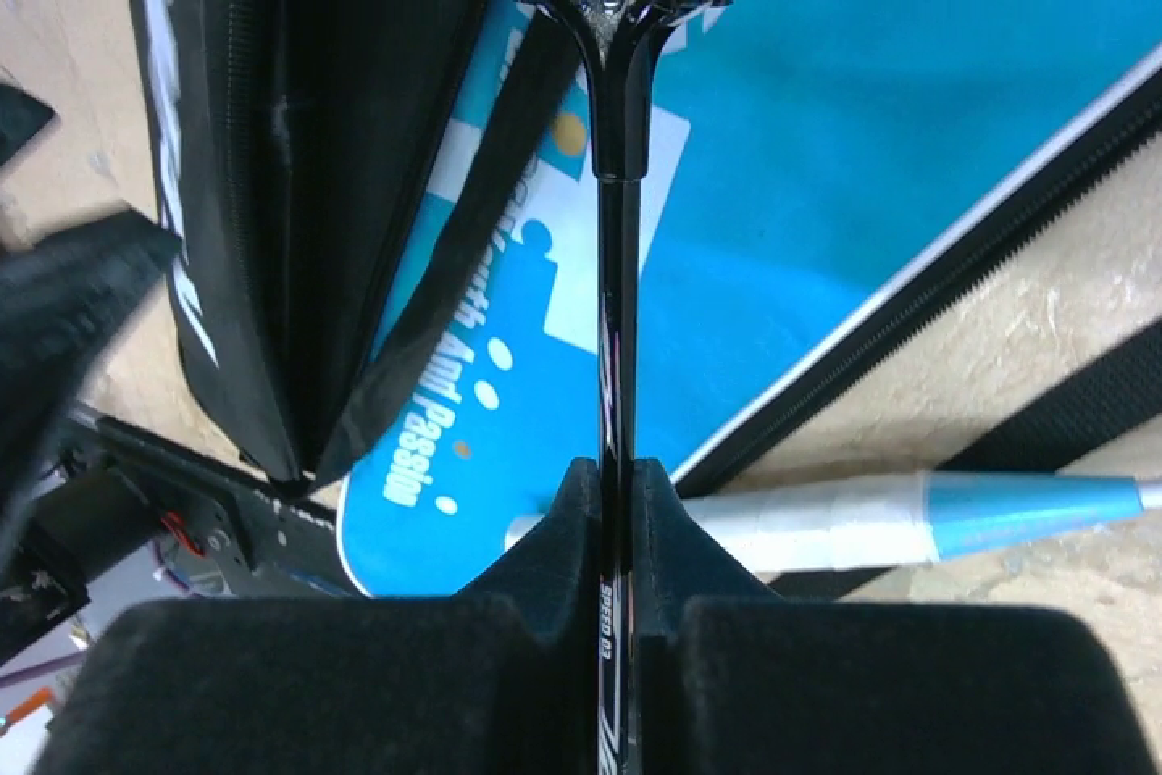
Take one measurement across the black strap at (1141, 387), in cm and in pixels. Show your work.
Actual size ≈ 1.9 cm
Opposite edges: (1115, 345), (1158, 413)
Size in the image = √((1158 − 1115)² + (413 − 345)²) = 80 px
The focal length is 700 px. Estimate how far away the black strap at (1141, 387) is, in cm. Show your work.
Distance from the camera = focal length × actual size ÷ size in the image = 700 × 1.9 ÷ 80 = 16.6 cm
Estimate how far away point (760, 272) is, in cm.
18.8
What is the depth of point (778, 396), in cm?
20.6
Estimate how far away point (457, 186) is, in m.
0.216
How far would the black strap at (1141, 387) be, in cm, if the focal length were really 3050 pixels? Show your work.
Distance from the camera = focal length × actual size ÷ size in the image = 3050 × 1.9 ÷ 80 = 72.4 cm
